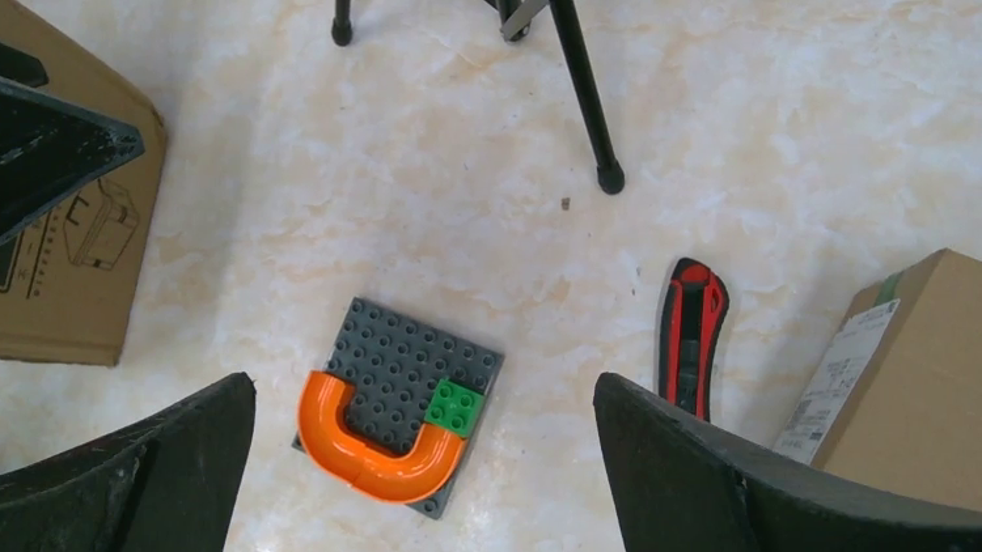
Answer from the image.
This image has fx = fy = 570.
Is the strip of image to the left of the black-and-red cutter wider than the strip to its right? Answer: yes
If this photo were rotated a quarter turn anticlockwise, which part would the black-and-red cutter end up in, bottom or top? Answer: top
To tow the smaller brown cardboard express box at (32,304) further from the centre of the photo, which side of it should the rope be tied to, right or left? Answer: left
